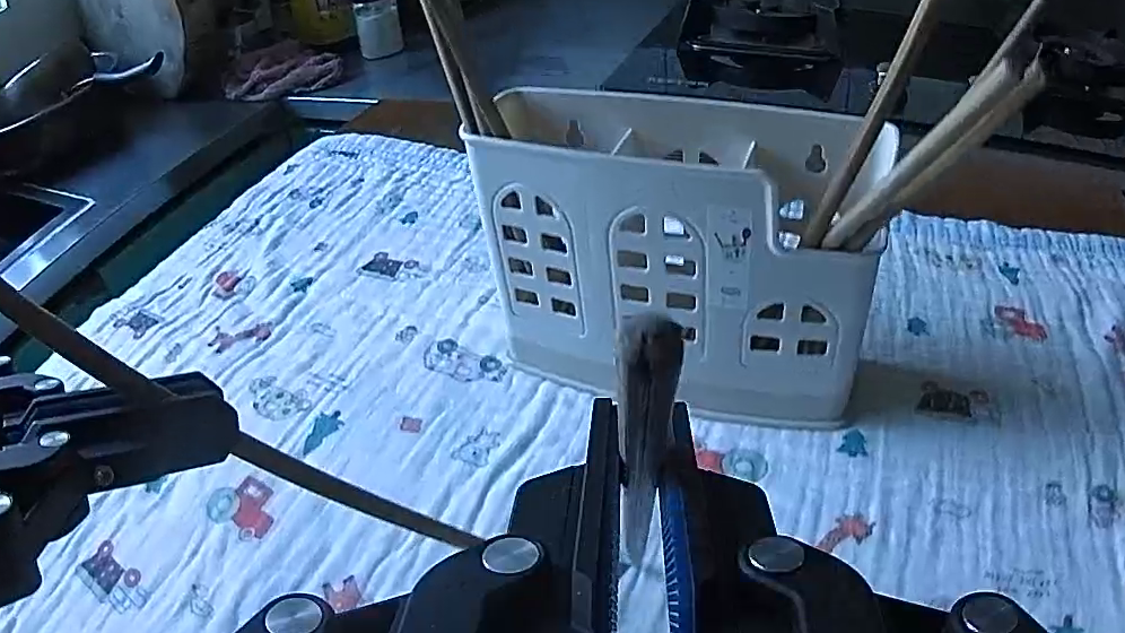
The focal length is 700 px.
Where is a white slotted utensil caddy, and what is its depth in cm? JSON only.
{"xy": [616, 206], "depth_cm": 29.5}
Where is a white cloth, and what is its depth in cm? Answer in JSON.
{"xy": [1036, 440], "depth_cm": 31.4}
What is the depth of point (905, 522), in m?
0.28
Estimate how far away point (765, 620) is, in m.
0.07
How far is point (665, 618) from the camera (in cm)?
25.3
